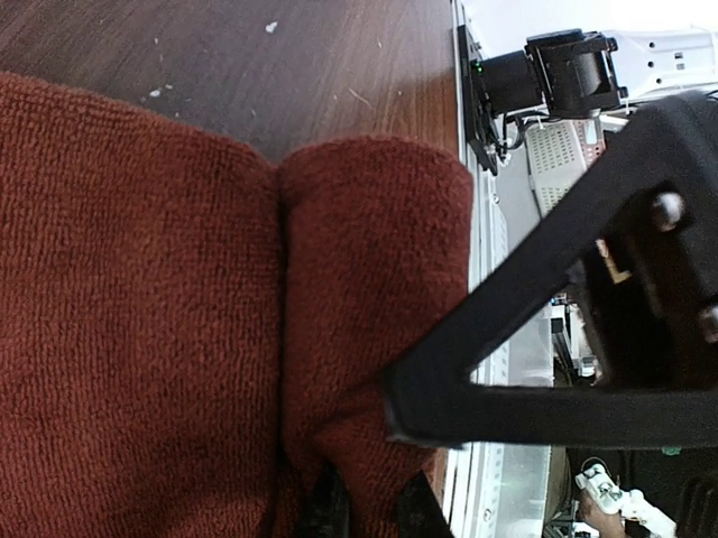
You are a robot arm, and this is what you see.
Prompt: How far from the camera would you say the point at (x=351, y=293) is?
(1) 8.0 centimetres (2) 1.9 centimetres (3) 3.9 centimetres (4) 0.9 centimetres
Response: (1) 8.0 centimetres

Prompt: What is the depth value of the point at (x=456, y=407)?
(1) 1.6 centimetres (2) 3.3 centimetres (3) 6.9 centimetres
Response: (3) 6.9 centimetres

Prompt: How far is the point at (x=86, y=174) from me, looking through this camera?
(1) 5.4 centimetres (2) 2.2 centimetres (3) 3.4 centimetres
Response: (1) 5.4 centimetres

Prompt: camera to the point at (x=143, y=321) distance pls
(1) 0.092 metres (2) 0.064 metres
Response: (2) 0.064 metres

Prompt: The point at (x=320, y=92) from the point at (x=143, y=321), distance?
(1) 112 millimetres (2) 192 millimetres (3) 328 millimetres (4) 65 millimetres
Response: (1) 112 millimetres

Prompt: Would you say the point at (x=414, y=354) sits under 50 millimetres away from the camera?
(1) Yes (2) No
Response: (2) No

